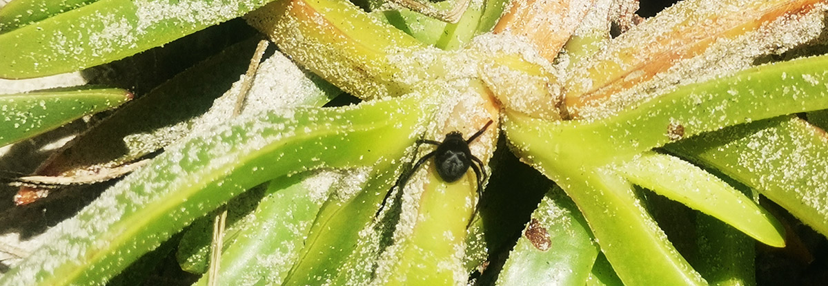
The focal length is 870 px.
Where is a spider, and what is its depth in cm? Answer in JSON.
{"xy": [448, 161], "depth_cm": 16.5}
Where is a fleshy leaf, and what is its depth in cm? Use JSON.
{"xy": [703, 194], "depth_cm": 16.2}
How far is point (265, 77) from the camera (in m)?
0.19
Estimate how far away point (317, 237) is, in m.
0.18
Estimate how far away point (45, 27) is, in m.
0.16
